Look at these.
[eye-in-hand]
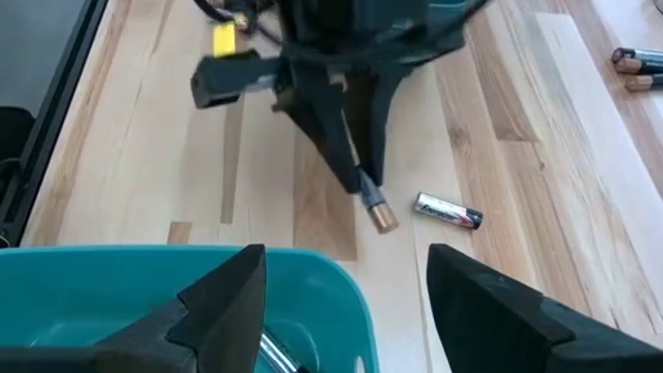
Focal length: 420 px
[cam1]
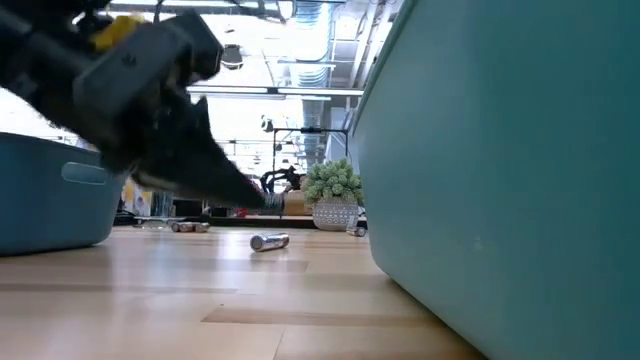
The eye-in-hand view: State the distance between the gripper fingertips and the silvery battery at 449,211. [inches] Looks like 8.8 in.
